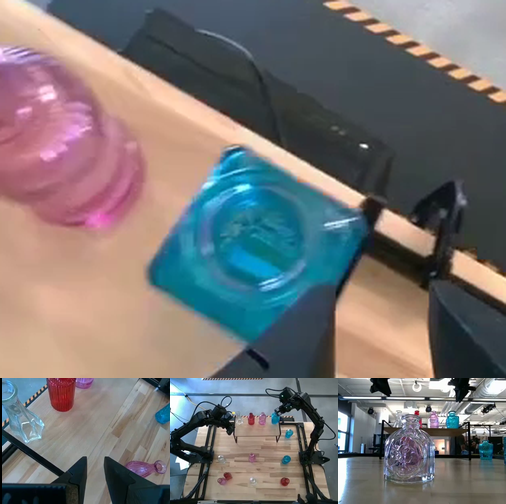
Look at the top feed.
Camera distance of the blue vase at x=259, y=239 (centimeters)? 18.7 cm
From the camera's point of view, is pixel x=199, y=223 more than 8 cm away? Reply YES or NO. YES
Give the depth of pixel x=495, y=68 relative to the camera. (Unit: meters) 1.400 m
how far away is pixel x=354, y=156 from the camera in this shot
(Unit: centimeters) 83.6 cm
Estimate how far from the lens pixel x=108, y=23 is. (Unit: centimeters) 140.8 cm
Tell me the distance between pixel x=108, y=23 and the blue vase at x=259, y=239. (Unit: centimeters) 134.7 cm
